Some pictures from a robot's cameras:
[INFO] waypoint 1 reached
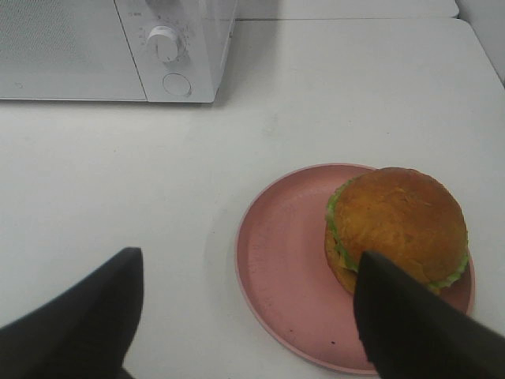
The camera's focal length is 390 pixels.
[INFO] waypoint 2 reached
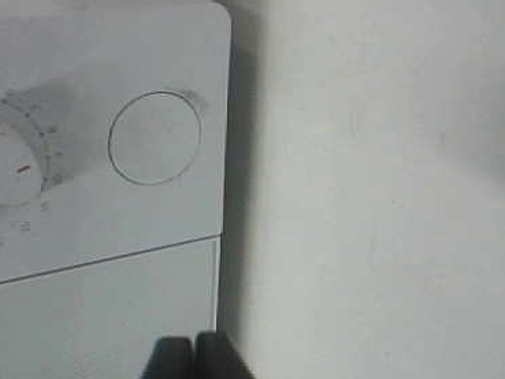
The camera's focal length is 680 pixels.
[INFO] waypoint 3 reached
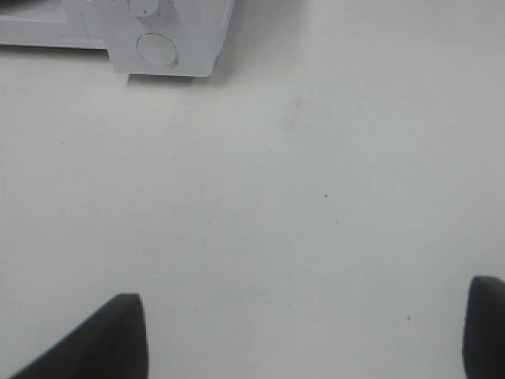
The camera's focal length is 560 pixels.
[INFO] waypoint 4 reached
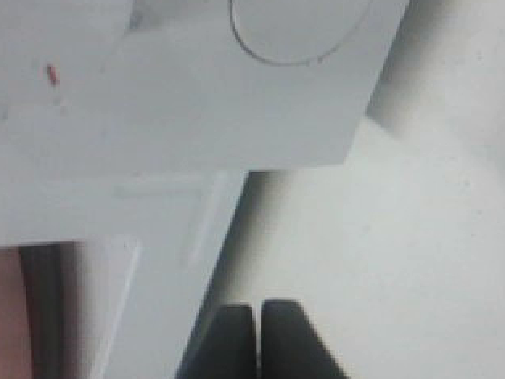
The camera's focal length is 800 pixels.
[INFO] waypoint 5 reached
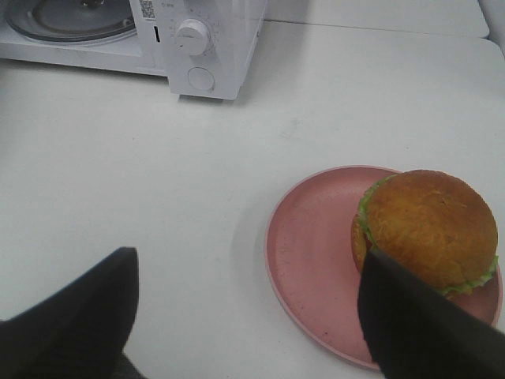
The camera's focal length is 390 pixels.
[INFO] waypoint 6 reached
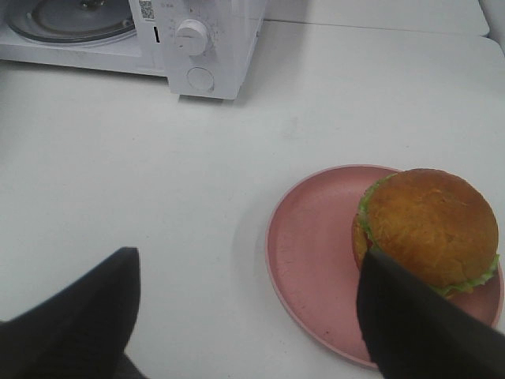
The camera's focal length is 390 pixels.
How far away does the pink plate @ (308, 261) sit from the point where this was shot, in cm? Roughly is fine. 38
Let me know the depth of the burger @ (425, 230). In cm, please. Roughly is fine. 28
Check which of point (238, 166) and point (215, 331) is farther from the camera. point (238, 166)
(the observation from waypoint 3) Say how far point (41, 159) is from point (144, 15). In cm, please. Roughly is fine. 15
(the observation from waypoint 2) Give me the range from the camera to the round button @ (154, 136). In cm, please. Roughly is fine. 24
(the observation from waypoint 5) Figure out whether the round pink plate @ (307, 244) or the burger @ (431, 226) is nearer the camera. burger
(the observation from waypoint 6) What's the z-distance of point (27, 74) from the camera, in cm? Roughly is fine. 59
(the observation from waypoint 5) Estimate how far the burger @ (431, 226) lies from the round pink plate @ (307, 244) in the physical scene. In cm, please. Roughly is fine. 13
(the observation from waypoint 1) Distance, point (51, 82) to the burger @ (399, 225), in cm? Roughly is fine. 46
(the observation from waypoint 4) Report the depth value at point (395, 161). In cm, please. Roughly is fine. 20
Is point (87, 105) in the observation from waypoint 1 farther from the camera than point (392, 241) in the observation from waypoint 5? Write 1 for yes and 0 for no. 1
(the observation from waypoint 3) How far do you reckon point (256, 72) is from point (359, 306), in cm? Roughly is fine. 26
